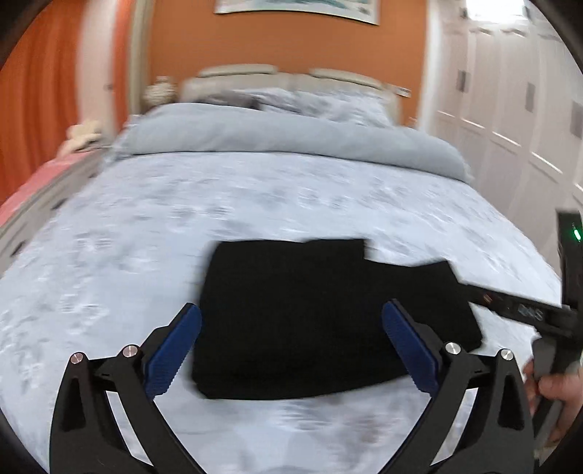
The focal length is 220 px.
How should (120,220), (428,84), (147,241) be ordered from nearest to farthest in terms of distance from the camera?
(147,241) < (120,220) < (428,84)

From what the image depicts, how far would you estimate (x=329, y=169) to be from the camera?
715 mm

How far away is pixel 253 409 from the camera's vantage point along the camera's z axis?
6.82 inches

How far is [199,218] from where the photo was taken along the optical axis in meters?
0.437

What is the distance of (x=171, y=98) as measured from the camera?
1.500 m

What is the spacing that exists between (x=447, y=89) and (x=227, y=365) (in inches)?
99.23

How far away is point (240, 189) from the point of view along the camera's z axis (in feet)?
1.808

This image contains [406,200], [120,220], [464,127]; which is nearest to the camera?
[120,220]

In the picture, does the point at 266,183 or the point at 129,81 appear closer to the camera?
the point at 266,183

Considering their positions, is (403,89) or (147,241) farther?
(403,89)

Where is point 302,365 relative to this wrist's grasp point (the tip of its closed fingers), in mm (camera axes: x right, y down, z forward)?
(12, 90, 64)

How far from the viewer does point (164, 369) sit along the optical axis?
0.220 ft

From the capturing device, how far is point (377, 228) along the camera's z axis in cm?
44.8

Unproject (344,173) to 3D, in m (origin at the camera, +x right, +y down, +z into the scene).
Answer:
(0.175, -0.206, 0.696)

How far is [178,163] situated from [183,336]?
2.565ft

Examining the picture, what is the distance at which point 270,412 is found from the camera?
172 mm

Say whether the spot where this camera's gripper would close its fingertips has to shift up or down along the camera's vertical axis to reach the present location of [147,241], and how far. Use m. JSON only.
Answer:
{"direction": "up", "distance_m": 0.027}

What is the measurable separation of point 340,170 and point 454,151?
64.3cm

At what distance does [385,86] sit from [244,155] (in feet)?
5.692

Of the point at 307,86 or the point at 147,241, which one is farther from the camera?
the point at 307,86

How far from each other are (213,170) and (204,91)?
1.224 meters

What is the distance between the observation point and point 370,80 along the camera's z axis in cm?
148.5

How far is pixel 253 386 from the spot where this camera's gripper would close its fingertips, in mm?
126

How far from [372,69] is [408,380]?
2.225 metres

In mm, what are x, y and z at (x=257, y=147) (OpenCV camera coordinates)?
(-130, -355, 832)

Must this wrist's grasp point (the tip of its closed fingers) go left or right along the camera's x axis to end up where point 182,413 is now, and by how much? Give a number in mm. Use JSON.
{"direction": "left", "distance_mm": 109}

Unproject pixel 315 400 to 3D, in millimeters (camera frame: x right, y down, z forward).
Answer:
(26, 167, 185)
